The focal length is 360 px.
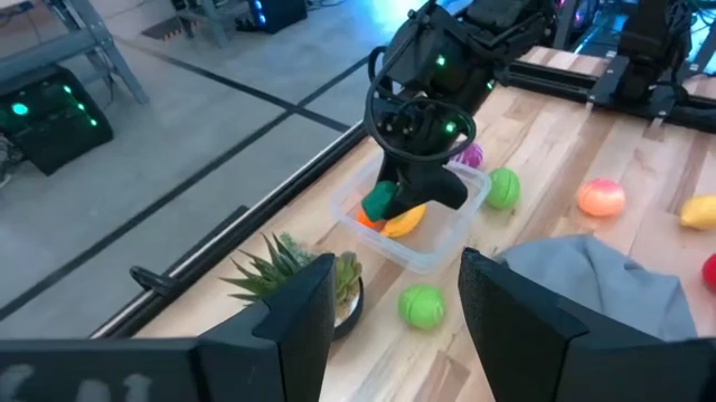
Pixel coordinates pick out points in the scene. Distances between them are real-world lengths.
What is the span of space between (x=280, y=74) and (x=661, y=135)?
101.48 inches

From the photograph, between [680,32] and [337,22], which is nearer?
[680,32]

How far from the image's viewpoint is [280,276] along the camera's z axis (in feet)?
1.227

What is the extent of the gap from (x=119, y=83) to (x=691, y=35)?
3.386 meters

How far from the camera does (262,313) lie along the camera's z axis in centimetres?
6.8

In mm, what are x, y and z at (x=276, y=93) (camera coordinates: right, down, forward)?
(-597, -787, 2550)

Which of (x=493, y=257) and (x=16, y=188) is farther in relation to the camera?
(x=16, y=188)

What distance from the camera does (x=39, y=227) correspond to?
1880mm

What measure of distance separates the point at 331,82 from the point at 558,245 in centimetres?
237.5

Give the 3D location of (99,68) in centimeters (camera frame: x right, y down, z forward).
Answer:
(-187.9, -97.5, 256.4)

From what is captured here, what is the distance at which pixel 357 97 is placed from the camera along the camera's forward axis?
2393mm

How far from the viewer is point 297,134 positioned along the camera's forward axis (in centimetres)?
217.7

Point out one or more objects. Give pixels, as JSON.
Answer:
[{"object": "clear tupperware", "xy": [448, 239]}]

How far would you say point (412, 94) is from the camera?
1.250ft

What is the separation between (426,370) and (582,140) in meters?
0.472

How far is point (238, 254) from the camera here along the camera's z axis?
53.0cm

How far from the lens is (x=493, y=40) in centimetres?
33.7

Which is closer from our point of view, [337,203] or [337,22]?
[337,203]
